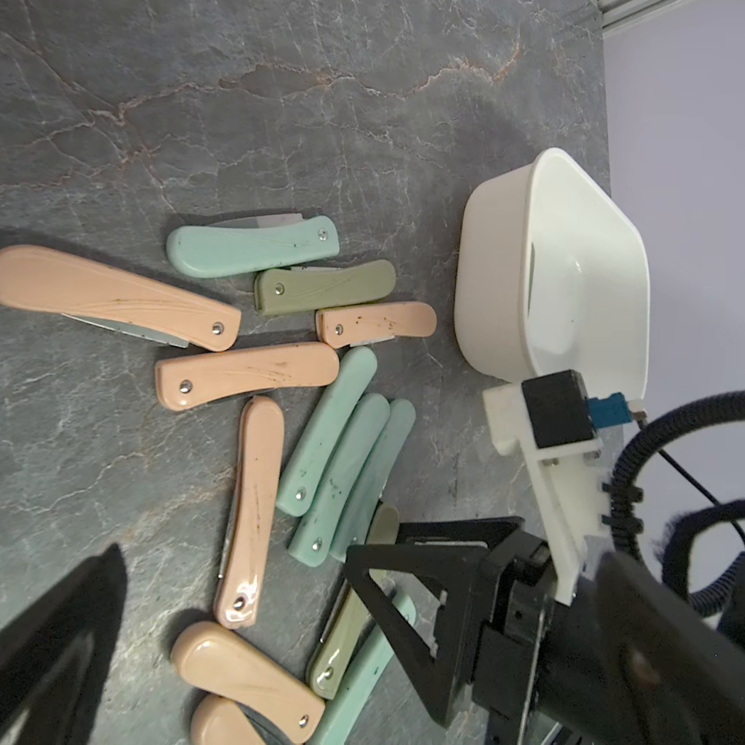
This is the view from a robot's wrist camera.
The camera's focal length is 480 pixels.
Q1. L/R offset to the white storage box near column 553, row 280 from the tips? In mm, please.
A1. Right by 209 millimetres

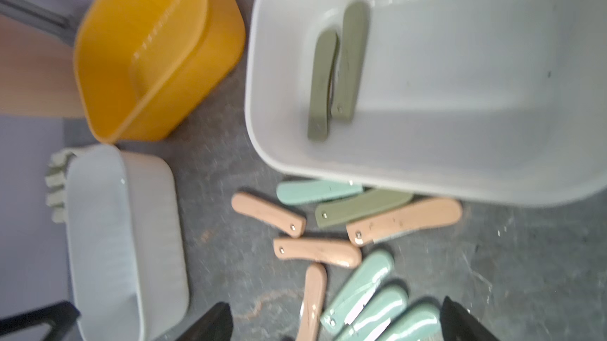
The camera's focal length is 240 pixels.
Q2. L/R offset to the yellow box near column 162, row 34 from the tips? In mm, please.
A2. Left by 248 millimetres

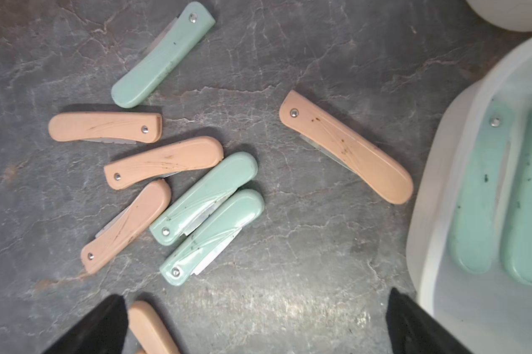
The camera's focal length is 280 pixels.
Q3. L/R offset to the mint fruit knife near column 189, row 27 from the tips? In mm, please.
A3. Left by 48 millimetres

